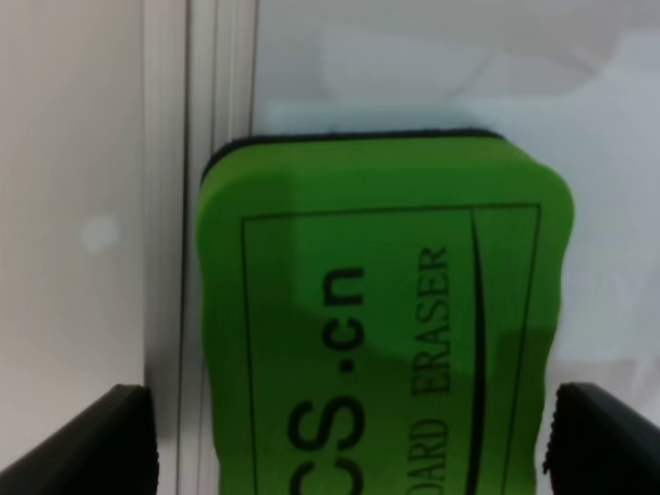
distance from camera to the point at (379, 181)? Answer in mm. 96 millimetres
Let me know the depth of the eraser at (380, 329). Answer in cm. 10.4 centimetres
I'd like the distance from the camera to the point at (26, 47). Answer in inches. 3.9 inches
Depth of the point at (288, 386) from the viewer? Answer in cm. 10.7 centimetres
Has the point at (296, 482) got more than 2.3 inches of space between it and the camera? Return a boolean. true
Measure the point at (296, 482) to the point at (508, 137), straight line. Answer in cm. 7.0 centimetres
